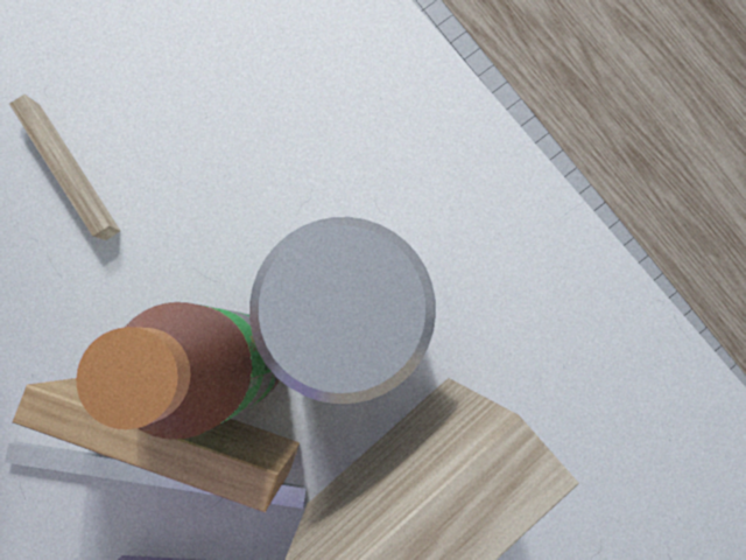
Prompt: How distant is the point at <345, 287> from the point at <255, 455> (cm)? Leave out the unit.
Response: 10

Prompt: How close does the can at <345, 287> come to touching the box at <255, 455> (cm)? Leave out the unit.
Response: 4

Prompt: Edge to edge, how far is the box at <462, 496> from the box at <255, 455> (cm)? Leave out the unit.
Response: 2

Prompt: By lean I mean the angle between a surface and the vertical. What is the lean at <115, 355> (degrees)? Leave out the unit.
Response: 90

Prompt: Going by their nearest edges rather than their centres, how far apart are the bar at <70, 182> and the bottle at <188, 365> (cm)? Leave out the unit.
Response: 7

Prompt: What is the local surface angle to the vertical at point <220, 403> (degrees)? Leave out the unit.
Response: 22

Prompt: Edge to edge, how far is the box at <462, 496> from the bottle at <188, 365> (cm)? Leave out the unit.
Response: 6

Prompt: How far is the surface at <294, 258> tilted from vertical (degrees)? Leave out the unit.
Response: 90

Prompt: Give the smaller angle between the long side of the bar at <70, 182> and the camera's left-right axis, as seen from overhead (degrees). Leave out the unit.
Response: 56

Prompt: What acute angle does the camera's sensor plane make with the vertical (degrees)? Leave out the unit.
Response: 85

